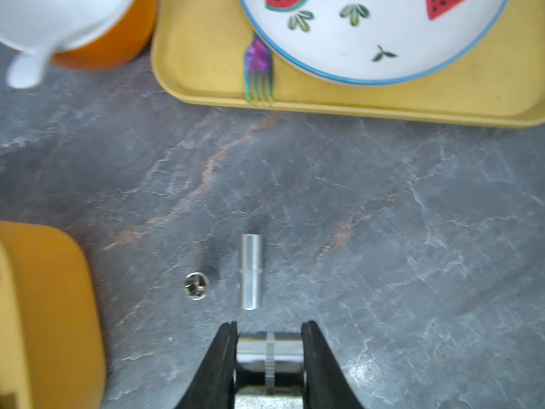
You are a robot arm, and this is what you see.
Prompt: Tell me the distance from the camera to the spot at pixel 530,378. Measure in cm.
Response: 16.0 centimetres.

Prompt: The spot at pixel 67,349 — depth? Measure in cm.
Response: 13.2 centimetres.

Prompt: At what distance from the camera does the socket at pixel 268,348 appear? Measure in cm.
Response: 8.3 centimetres.

Prompt: What is the depth value of the spot at pixel 167,101? Measure in cm.
Response: 18.8 centimetres.

Prompt: Tell me the distance from the viewpoint to the spot at pixel 73,103. Measure in cm.
Response: 19.0 centimetres.

Prompt: Give me the range from the camera to the spot at pixel 342,40. Measure in cm.
Response: 17.6 centimetres.

